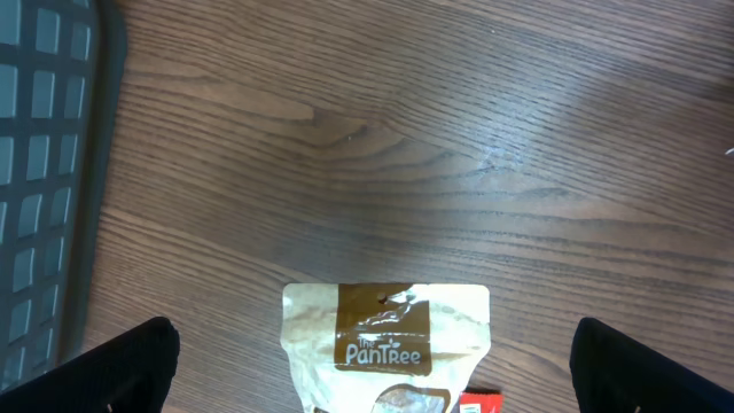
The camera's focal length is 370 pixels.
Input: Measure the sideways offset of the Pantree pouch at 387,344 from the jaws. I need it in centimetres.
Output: Right by 1.4 centimetres
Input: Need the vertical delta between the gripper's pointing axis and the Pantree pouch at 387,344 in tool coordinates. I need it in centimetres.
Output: Down by 13.7 centimetres
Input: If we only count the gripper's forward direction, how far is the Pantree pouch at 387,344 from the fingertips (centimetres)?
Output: ~12.9 centimetres
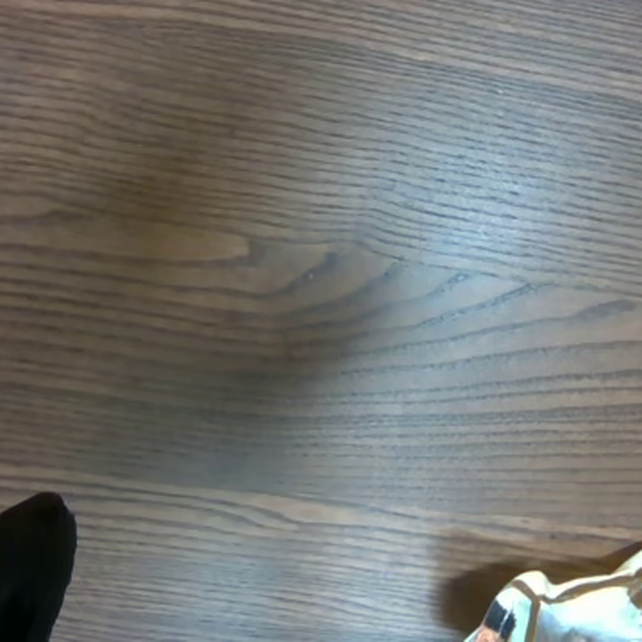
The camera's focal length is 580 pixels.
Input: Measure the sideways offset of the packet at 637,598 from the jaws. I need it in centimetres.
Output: Right by 14.4 centimetres
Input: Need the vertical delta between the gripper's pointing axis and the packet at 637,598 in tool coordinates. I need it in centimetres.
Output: Down by 19.8 centimetres
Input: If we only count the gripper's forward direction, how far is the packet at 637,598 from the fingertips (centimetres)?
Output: ~14.3 centimetres
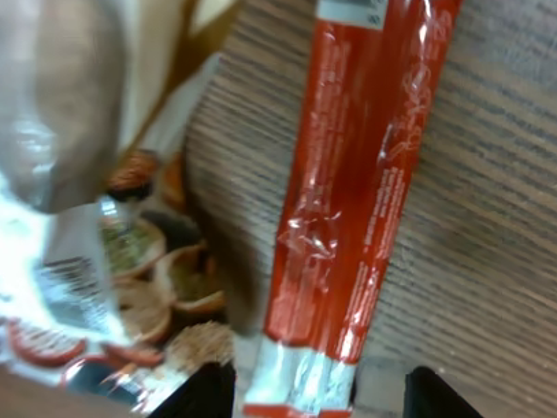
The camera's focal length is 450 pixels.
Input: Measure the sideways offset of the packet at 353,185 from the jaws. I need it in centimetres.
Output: Right by 0.7 centimetres
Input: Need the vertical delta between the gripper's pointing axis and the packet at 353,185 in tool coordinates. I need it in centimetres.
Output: Up by 3.6 centimetres
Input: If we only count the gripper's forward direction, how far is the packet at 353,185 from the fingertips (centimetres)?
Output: ~2.6 centimetres
